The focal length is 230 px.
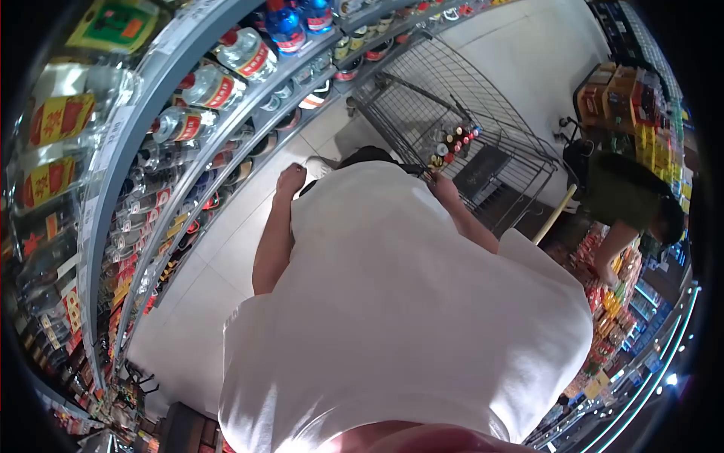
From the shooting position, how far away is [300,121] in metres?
1.106

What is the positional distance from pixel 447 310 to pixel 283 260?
331 mm

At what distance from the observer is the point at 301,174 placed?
63.5 centimetres

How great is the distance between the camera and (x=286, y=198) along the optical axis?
533 millimetres

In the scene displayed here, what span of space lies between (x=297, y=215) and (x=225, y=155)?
1.613ft

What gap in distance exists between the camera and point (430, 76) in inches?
31.60

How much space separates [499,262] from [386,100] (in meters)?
0.914

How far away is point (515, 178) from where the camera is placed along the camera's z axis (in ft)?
2.247

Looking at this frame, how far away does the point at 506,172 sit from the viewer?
0.725 m

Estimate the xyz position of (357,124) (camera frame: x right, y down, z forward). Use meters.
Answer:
(0.031, -0.599, 1.243)

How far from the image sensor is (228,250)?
145.6 cm

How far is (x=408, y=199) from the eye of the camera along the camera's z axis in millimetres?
380

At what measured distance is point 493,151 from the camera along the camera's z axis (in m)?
0.797

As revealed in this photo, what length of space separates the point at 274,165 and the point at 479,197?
1.061m

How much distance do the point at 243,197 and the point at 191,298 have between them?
3.711ft

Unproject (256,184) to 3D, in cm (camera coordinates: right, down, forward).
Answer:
(-57.2, -26.4, 128.2)

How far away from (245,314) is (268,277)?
95mm

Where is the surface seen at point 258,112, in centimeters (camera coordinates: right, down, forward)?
(-35.4, -43.5, 74.1)
